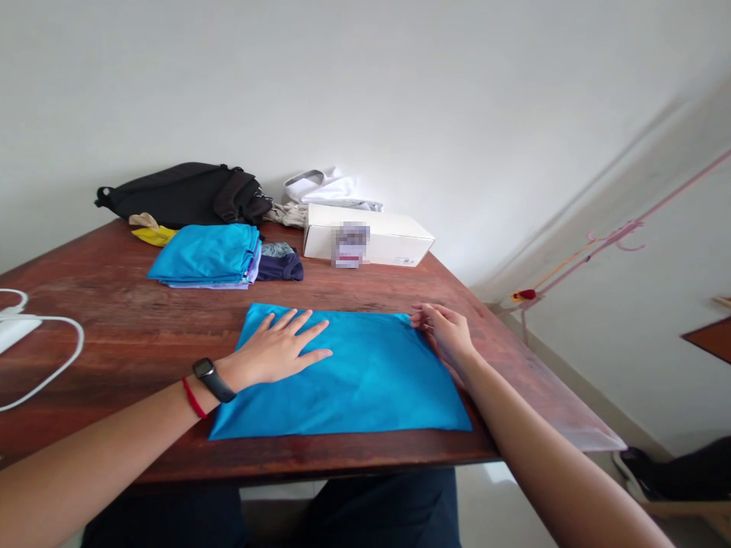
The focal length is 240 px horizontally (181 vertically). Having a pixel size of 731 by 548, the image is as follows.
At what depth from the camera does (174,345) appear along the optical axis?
31.9 centimetres

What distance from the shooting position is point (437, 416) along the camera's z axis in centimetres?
33.1

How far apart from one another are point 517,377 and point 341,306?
0.347 m

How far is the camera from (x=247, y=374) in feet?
0.865

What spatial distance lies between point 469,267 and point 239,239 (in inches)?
55.49

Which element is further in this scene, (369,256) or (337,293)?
(369,256)

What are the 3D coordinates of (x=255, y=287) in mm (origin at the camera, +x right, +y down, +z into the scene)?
(-237, 38, 472)

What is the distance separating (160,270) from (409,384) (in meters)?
0.488

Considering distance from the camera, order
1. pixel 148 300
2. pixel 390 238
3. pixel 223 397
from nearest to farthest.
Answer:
pixel 223 397
pixel 148 300
pixel 390 238

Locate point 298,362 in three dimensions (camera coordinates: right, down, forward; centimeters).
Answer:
(-9.6, 16.3, 32.2)

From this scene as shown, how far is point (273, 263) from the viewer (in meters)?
0.540

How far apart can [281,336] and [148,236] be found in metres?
0.513

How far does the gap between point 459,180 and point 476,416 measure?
1.226 m

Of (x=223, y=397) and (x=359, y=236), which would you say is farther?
(x=359, y=236)

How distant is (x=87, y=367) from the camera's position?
25.6 cm

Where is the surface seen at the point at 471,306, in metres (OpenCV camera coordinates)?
(0.248, 0.102, 0.621)

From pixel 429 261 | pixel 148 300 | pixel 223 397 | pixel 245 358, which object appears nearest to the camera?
pixel 223 397

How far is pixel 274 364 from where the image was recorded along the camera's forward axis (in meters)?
0.291

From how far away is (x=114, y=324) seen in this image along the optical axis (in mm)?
318

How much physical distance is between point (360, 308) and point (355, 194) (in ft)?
2.217

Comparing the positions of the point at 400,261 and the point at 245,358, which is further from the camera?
the point at 400,261

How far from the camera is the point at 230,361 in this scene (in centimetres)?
26.9

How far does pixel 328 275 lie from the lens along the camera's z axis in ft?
1.898
